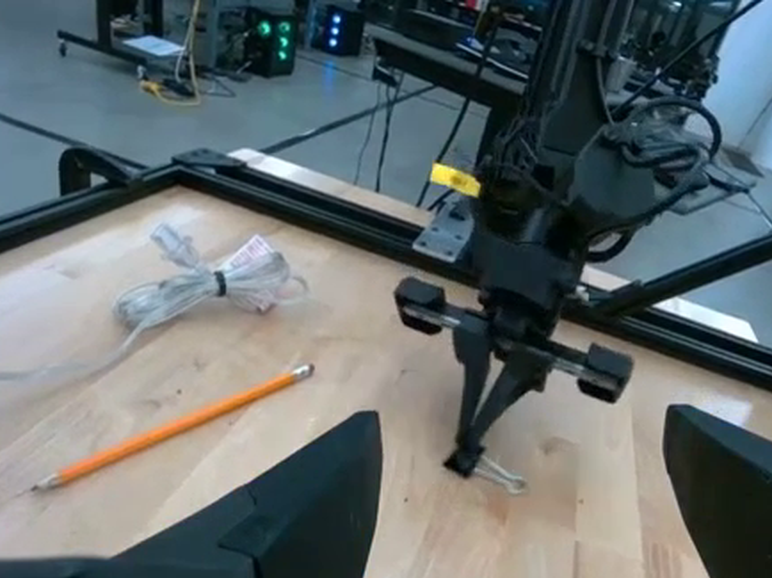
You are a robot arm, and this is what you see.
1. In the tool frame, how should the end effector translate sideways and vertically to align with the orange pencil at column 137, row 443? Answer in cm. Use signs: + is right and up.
[-20.4, -12.5]
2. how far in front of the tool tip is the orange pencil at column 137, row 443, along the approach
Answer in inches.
7.7
